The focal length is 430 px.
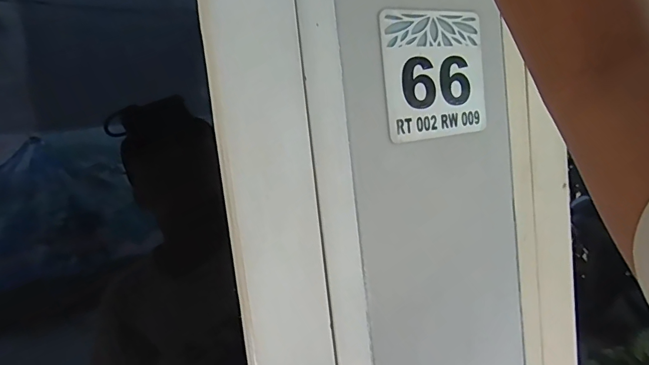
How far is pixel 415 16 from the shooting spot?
47.1cm

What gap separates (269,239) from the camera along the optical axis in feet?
1.35

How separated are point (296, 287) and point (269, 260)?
42 millimetres

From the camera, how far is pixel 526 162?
58.0 cm

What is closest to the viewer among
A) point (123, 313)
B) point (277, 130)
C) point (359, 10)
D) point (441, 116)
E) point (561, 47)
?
point (561, 47)

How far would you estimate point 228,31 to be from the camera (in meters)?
0.38

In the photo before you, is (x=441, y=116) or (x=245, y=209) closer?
(x=245, y=209)

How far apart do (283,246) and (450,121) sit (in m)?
0.25

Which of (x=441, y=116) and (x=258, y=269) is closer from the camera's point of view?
(x=258, y=269)

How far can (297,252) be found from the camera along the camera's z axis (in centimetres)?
42.8

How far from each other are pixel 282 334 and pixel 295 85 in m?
0.24

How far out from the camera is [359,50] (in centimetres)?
44.8

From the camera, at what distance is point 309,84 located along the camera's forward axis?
1.411ft

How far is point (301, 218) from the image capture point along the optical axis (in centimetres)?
42.5

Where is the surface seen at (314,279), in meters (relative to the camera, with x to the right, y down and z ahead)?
(-0.009, 0.098, 0.441)

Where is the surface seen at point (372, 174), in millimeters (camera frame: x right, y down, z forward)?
(55, -9, 472)

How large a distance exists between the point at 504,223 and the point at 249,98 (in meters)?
0.40

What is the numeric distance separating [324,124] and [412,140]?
112mm

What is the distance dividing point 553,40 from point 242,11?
10.22 inches

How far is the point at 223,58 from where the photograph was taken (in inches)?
15.08

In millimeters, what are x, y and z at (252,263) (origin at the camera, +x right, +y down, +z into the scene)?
(-65, 75, 413)

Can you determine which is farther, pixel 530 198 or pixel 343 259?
pixel 530 198

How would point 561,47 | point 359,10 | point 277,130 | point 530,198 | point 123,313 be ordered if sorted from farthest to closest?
1. point 123,313
2. point 530,198
3. point 359,10
4. point 277,130
5. point 561,47
